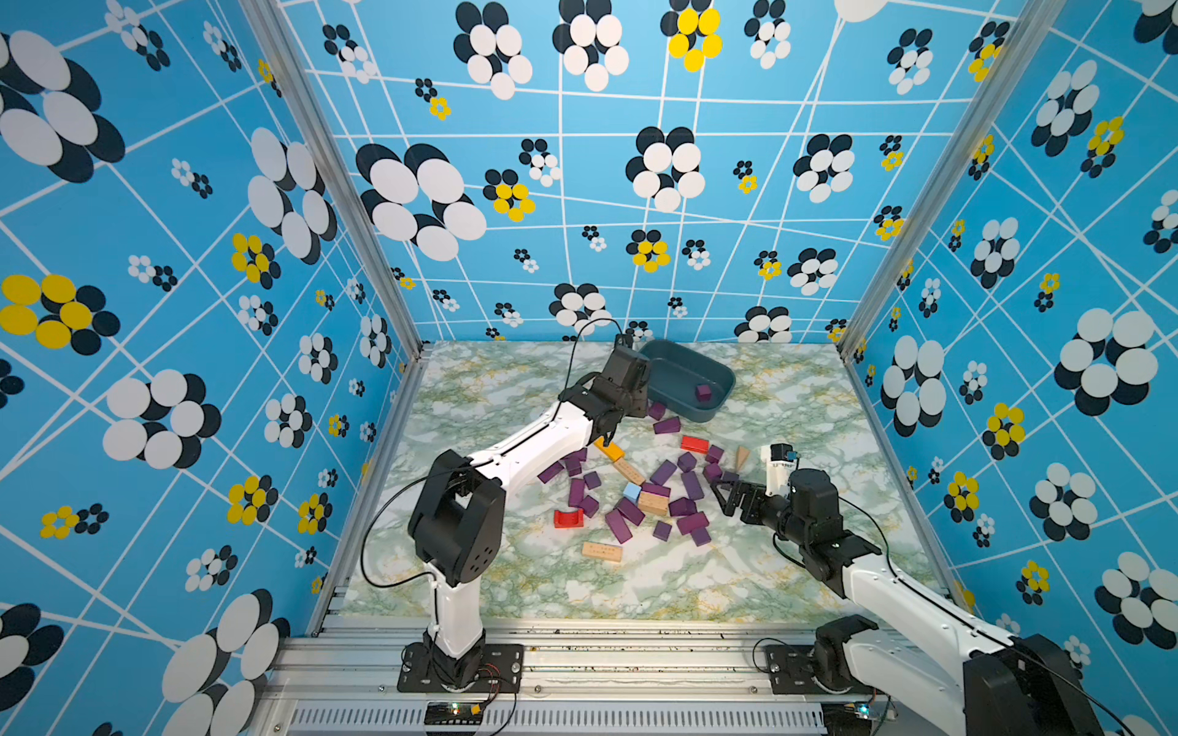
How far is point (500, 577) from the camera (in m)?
0.850
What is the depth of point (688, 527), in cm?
91.3
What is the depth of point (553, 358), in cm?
120.0
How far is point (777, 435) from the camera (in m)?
1.050
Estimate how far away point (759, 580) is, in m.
0.847
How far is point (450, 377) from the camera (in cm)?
116.9
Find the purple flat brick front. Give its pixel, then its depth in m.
(686, 524), 0.917 m
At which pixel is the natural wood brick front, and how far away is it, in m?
(595, 549), 0.871 m
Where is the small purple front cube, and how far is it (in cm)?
(661, 532), 89.9 cm
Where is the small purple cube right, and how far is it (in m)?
(700, 536), 0.894 m
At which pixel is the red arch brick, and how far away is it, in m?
(561, 520), 0.898 m
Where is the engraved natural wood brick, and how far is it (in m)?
(626, 470), 0.980 m
